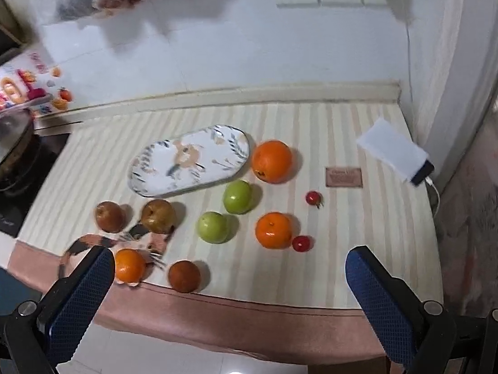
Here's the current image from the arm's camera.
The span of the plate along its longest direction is 282 mm.
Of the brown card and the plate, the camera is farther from the plate.
